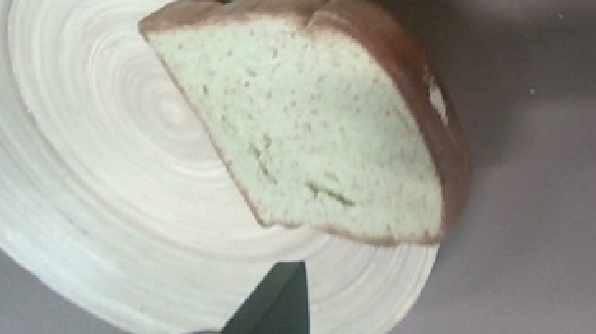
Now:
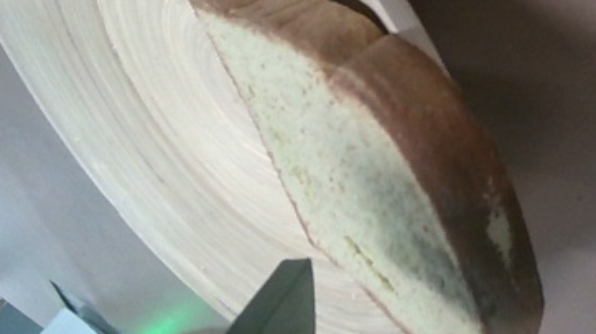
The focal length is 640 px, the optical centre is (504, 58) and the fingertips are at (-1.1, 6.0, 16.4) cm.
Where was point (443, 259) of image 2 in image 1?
[403, 129]
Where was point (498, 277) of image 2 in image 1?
[441, 131]
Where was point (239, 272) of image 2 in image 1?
[180, 298]
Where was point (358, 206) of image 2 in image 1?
[324, 135]
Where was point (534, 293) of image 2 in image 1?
[463, 147]
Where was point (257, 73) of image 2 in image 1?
[220, 64]
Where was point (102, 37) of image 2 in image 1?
[17, 102]
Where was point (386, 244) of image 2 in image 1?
[350, 155]
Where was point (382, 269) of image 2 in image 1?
[346, 186]
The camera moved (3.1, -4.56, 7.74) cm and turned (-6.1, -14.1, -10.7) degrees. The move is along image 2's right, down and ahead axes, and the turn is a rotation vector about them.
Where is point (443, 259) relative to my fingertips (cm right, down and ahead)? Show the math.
In image 1: (403, 129)
Lens distortion: small
Without the rotation = (403, 129) rotated by (6.1, 14.1, 10.7) degrees = (556, 55)
Disparity in y = 55 − 259 = -204 px
Pixels from centre = 55 − 58 = -3 px
Depth = (focal length × move down − pixels from centre × move ahead) / disparity = (640 × (-4.56) − (-3) × 7.74) / (-204) = (-2918.4 − (-23.22)) / (-204) = -2895.18 / (-204) = 14.2 cm
Right of the camera = (x − centre x) × depth / focal length = (443 − 504) × 14.2 / 640 = -1.4 cm
Down from the camera = (y − centre y) × depth / focal length = (259 − 58) × 14.2 / 640 = 4.5 cm
Offset = (right, down, depth) − fingertips = (-1.4, 4.5, 14.2) − (-1.1, 6.0, 16.4) = (-0.3, -1.5, -2.2) cm
Between the fingers? maybe
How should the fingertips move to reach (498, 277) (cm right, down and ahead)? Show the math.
In image 1: (441, 131)
Lens distortion: small
Without the rotation = (441, 131) rotated by (6.1, 14.1, 10.7) degrees = (592, 65)
Disparity in y = 65 − 277 = -212 px
Pixels from centre = 65 − 58 = 7 px
Depth = (focal length × move down − pixels from centre × move ahead) / disparity = (640 × (-4.56) − 7 × 7.74) / (-212) = (-2918.4 − 54.18) / (-212) = -2972.58 / (-212) = 14.0 cm
Right of the camera = (x − centre x) × depth / focal length = (498 − 504) × 14.0 / 640 = -0.1 cm
Down from the camera = (y − centre y) × depth / focal length = (277 − 58) × 14.0 / 640 = 4.8 cm
Offset = (right, down, depth) − fingertips = (-0.1, 4.8, 14.0) − (-1.1, 6.0, 16.4) = (1.0, -1.2, -2.4) cm
Between the fingers? maybe
